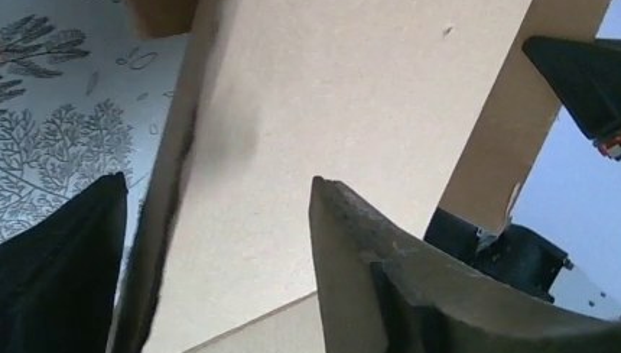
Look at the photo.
the depth at pixel column 75, row 180, in cm? Round it. Format: JSON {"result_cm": 19}
how far is pixel column 578, row 100 from pixel column 129, row 295 in real life
Use cm. Round it. Format: JSON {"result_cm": 36}
From where this photo was taken, how far away is pixel column 413, row 168, in cm? Round it. Format: JSON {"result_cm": 24}
How much is the distance from pixel column 335, row 109 to pixel column 413, row 168, in cm? Round it. Format: JSON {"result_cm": 8}
How far off is pixel column 578, row 100 from whoever took this picture, in cm? Round it. Format: JSON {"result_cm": 41}
Along the viewing direction, how far away is pixel column 129, row 295, in cm? Round it. Format: JSON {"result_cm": 12}
what depth is pixel column 592, row 198 at
Use cm. Round it. Format: JSON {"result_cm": 93}
